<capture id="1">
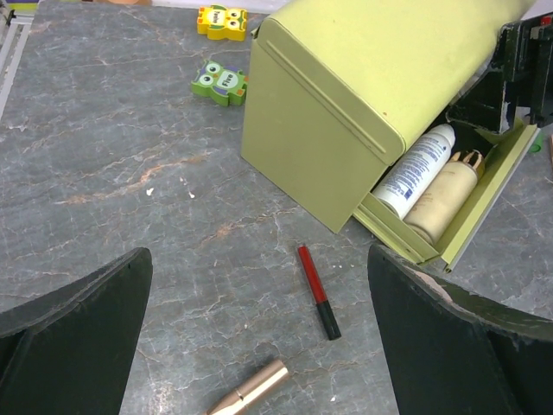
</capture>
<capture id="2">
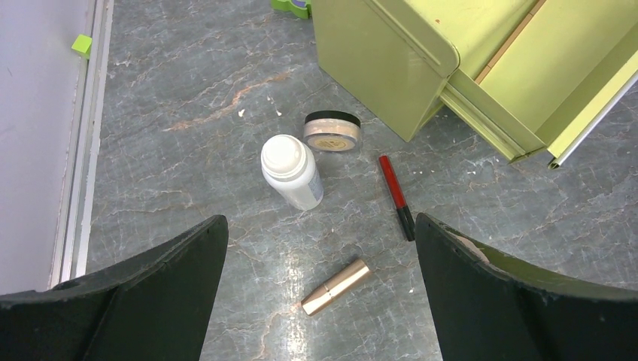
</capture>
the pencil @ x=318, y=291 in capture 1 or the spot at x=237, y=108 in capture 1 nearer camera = The pencil @ x=318, y=291 in capture 1.
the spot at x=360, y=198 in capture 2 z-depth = 37.4 cm.
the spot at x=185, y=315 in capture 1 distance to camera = 36.7 cm.
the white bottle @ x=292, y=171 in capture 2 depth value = 23.7 cm.
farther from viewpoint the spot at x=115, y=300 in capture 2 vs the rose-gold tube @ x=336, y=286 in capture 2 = The rose-gold tube @ x=336, y=286 in capture 2.
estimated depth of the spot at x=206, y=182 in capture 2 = 38.9 cm.
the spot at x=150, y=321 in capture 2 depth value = 8.1 cm.
